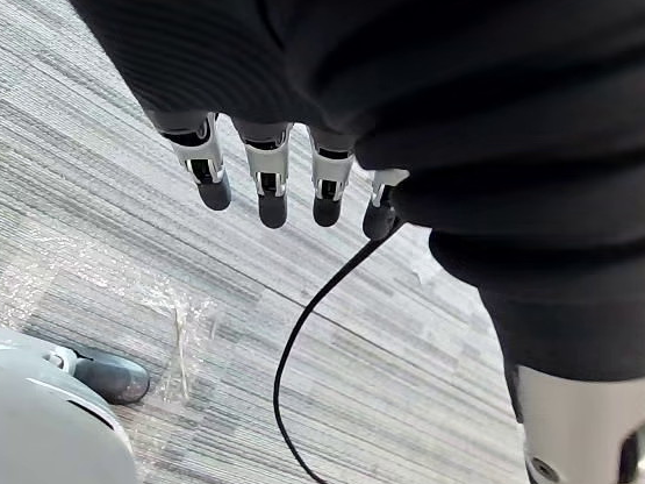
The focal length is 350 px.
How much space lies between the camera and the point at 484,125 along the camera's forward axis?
0.054 m

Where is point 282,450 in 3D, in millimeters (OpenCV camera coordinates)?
(-69, 367, 602)

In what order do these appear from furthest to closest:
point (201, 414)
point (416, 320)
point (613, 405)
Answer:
point (416, 320) > point (201, 414) > point (613, 405)

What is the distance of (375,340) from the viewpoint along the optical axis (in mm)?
700

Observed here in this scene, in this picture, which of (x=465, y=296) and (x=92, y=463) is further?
(x=465, y=296)

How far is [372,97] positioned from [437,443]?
827 millimetres

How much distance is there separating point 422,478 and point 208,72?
2.736 feet

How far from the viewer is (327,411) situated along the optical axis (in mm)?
641

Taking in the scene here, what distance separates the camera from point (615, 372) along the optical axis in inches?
2.31

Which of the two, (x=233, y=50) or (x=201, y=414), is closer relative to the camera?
(x=233, y=50)

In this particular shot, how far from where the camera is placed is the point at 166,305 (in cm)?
58.3

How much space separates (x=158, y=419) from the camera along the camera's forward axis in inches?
21.52

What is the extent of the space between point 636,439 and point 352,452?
683mm

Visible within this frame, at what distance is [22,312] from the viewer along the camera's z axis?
1.718 ft

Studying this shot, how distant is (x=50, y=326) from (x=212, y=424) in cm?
27.7

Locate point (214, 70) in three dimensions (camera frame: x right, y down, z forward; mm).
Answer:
(-24, -38, 84)

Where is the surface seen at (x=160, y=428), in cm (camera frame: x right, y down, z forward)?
(-24.9, 28.9, 54.5)

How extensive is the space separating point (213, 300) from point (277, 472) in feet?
1.043

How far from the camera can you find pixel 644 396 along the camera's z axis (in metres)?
0.060

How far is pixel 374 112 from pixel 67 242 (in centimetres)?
62.4

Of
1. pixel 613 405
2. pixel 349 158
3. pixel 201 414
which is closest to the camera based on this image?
pixel 613 405

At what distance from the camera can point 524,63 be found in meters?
0.048
